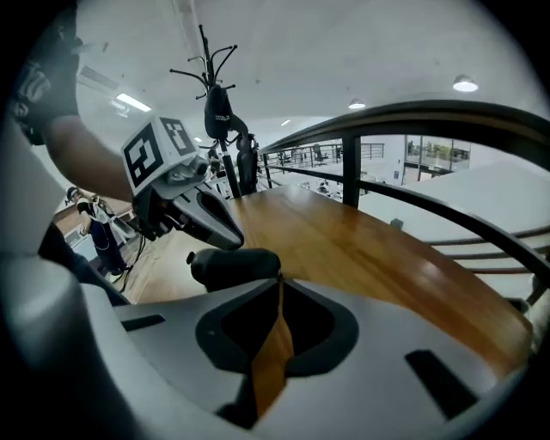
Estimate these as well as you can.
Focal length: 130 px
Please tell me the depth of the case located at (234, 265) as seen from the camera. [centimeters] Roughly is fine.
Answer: 18 cm or so.
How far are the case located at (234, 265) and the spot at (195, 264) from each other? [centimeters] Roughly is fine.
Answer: approx 8 cm
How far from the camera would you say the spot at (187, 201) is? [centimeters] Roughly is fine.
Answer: Its depth is about 14 cm.
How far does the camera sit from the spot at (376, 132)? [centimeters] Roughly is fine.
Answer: The spot at (376, 132) sits about 28 cm away.
